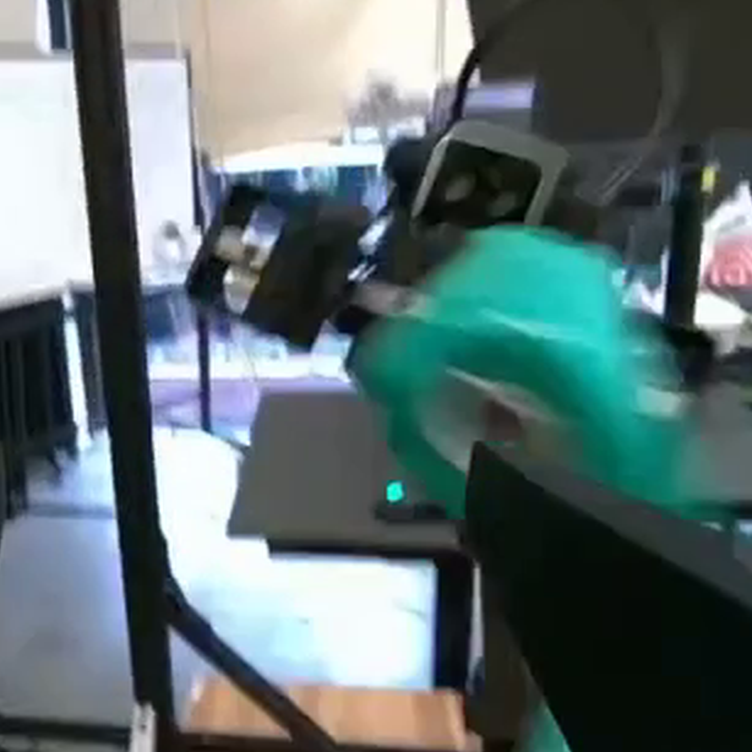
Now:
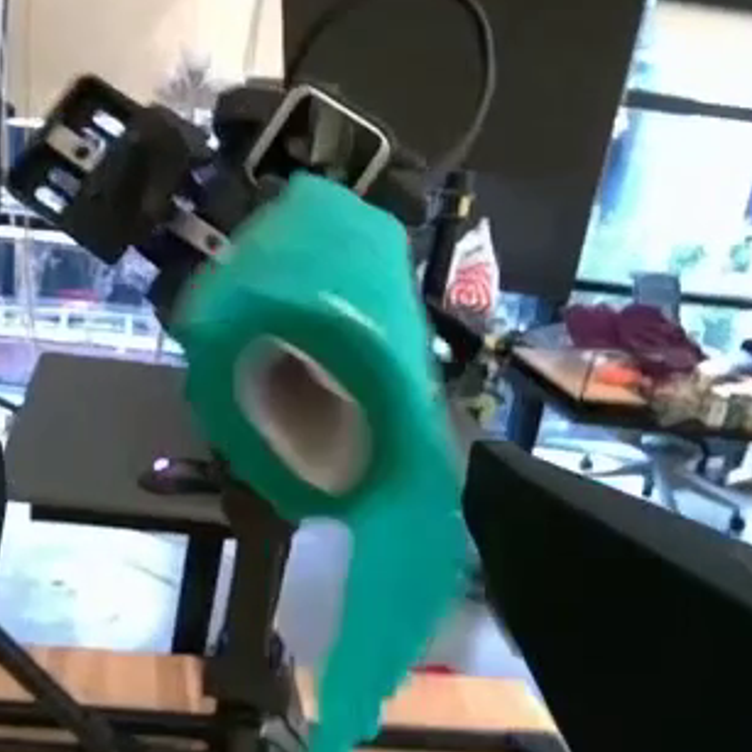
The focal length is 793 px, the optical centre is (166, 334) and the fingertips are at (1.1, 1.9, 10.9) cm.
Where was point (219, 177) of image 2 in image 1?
[394, 227]
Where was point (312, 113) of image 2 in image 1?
[468, 153]
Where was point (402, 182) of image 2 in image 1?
[582, 195]
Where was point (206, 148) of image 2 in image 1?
[372, 212]
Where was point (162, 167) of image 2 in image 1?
[339, 252]
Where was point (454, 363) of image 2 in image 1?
[692, 366]
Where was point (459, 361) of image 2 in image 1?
[697, 362]
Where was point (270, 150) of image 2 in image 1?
[428, 204]
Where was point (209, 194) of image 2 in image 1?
[385, 250]
